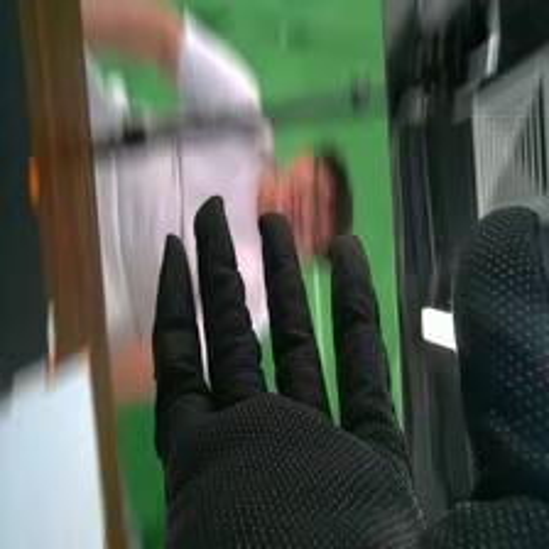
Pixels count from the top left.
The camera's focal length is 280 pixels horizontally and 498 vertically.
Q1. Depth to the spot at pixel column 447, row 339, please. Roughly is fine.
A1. It's roughly 2222 millimeters from the lens.

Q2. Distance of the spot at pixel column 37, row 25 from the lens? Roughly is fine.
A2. It's 317 millimeters away.

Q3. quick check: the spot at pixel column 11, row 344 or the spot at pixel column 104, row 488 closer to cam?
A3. The spot at pixel column 11, row 344 sits closer.

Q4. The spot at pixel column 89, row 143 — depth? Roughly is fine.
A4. I'd estimate 407 millimeters.

